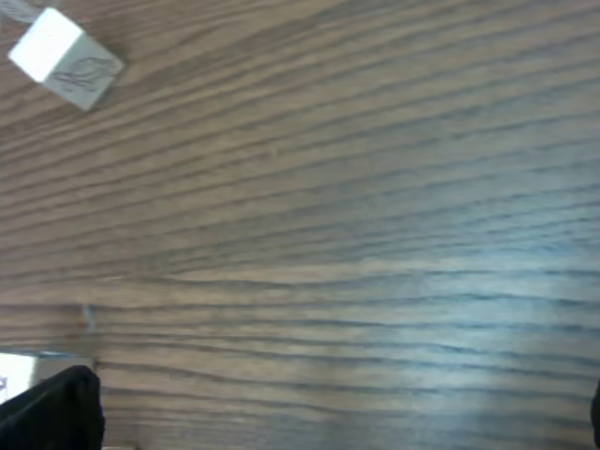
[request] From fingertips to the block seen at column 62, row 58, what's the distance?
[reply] 21.0 cm
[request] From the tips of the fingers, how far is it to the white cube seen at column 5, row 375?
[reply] 15.5 cm
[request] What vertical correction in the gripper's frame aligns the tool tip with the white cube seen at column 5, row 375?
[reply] down by 5.6 cm
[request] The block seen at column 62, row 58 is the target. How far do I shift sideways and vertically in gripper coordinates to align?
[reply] left by 13.4 cm, then up by 4.4 cm
